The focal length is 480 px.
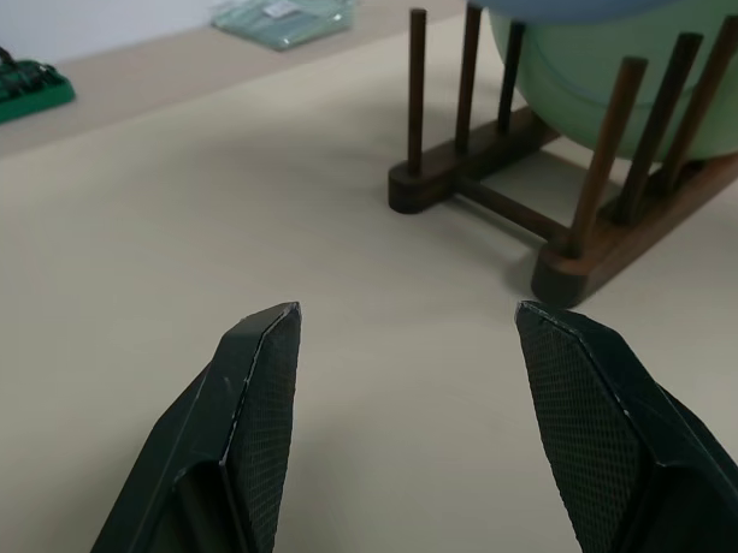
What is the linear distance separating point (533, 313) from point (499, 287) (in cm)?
11.5

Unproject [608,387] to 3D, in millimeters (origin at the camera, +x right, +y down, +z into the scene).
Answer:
(34, 16, 67)

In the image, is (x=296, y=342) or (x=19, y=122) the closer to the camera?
(x=296, y=342)

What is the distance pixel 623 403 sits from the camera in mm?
65

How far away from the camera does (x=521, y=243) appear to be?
0.232 m

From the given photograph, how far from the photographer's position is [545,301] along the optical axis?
0.203 metres

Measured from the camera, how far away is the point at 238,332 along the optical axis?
0.079 metres

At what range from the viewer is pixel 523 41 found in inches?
10.00

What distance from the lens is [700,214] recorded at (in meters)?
0.250

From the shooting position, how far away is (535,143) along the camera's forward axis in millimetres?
297

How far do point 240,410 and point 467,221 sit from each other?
0.200m

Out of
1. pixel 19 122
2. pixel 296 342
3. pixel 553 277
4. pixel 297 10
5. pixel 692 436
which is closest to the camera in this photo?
pixel 692 436

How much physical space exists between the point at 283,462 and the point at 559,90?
0.247 meters

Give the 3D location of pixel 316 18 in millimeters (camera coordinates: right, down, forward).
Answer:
(-55, -268, 489)

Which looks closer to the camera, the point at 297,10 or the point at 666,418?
the point at 666,418

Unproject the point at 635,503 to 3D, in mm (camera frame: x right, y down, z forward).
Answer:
(35, 30, 61)

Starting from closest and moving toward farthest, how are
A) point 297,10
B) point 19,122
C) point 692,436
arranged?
point 692,436
point 19,122
point 297,10

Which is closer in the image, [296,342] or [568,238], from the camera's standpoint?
[296,342]

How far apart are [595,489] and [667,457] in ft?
0.050

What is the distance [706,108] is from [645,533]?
208 mm

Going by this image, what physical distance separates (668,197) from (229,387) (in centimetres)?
23.6

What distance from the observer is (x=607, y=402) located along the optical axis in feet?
0.218

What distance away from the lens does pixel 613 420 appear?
65mm
